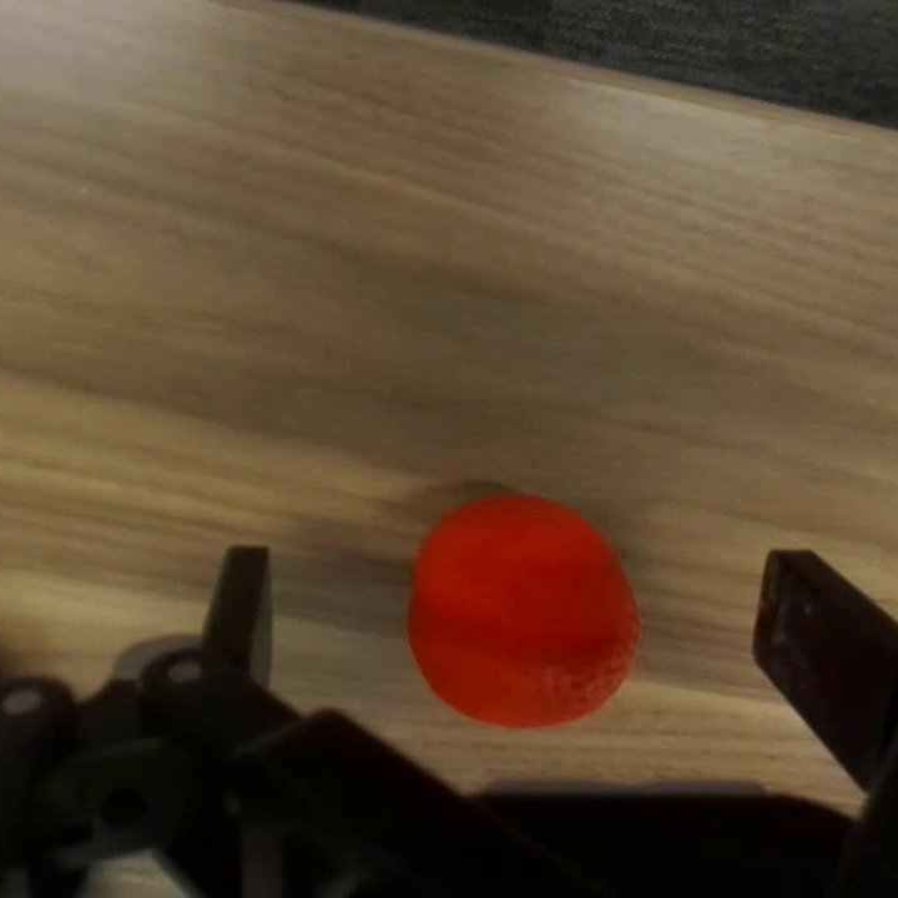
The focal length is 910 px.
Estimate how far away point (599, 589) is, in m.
0.165
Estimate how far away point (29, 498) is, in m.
0.191
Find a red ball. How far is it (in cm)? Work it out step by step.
Pixel: (521, 613)
Endpoints: (510, 726), (540, 499)
Span in the image = √((540 - 510)² + (726 - 499)²) = 229 px
True span ≈ 4.2 cm
Depth = focal length × true span / span in the image = 910 × 4.2 / 229 = 16.7 cm
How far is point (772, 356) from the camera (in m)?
0.187
